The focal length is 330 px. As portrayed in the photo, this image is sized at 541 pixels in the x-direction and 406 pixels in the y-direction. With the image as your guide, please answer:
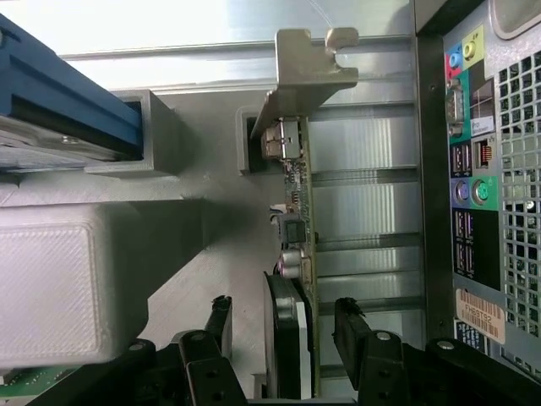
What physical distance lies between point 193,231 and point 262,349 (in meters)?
0.089

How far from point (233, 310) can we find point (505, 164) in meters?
0.157

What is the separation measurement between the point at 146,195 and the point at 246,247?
6.6cm

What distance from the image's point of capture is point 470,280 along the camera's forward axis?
172mm

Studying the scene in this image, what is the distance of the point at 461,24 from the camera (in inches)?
6.48

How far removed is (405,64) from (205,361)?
0.637 feet

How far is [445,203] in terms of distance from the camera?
18.4 centimetres

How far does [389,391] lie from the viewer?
0.245 ft

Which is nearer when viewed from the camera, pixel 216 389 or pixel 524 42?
pixel 216 389

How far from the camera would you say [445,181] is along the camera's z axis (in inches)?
7.24

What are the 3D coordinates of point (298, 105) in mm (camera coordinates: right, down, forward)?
(8, -29, 96)

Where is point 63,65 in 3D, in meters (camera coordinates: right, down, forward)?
(-0.061, -0.042, 0.098)

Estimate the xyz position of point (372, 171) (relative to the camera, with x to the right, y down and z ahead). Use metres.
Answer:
(0.062, -0.021, 0.201)

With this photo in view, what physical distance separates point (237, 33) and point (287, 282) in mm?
151

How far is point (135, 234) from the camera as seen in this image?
0.069 metres

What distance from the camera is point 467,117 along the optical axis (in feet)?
0.541

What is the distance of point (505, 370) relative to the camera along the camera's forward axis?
0.083m

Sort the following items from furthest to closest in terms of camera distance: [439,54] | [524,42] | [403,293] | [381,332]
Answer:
[403,293]
[439,54]
[524,42]
[381,332]

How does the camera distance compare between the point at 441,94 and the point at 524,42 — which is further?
the point at 441,94

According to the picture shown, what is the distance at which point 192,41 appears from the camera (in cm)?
19.7

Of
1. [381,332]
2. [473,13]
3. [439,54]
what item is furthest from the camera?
[439,54]

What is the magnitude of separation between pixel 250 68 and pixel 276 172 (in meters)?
0.065

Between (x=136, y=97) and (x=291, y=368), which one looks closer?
(x=291, y=368)
